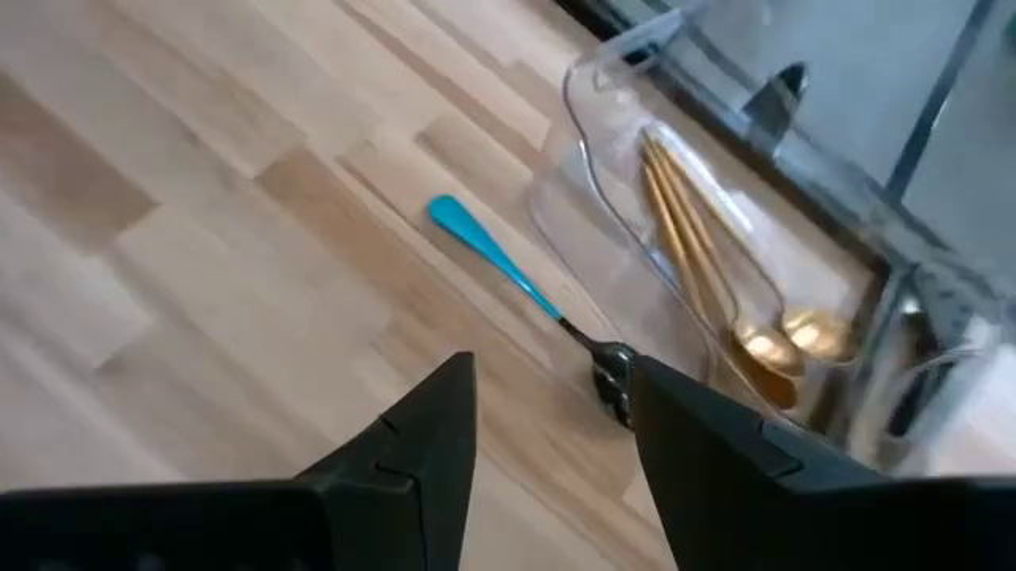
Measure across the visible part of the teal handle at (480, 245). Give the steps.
True size ~ 11.0 cm
Endpoints: (434, 199), (555, 320)
Apparent size = sqrt((555 - 434)**2 + (320 - 199)**2) = 171 px
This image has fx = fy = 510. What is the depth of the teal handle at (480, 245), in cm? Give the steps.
Depth = focal length * true size / apparent size = 510 * 11.0 / 171 = 32.8 cm
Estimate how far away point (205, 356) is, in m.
0.267
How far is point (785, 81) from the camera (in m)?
0.437
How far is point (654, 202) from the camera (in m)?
0.375
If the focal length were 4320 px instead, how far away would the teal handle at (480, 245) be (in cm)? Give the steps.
Depth = focal length * true size / apparent size = 4320 * 11.0 / 171 = 277.9 cm
